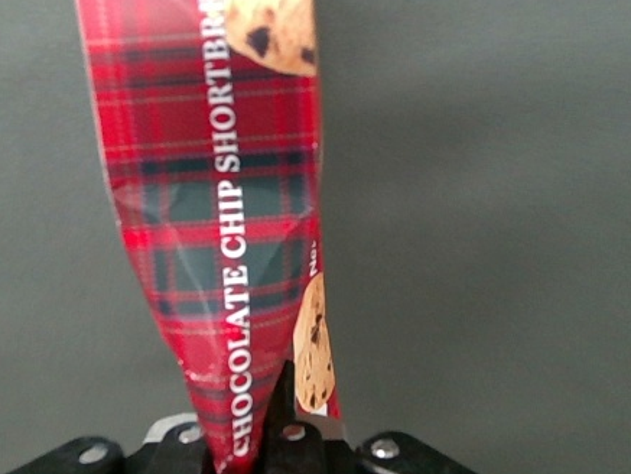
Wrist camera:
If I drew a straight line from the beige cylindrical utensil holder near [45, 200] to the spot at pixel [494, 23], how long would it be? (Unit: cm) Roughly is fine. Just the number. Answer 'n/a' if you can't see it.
n/a
How far from the camera would you say the spot at pixel [224, 370] is? (Unit: cm) Roughly is fine. Just the number.
10
Tell me the distance between the camera and the spot at pixel [412, 466]. (Unit: cm) Roughly is fine. Just the number.
11
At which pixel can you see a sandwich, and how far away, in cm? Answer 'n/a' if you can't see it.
n/a
From this vantage point, how far off is the red cookie box near [208, 138]? (Unit: cm) Roughly is fine. Just the number. Answer 'n/a' if you can't see it.
9
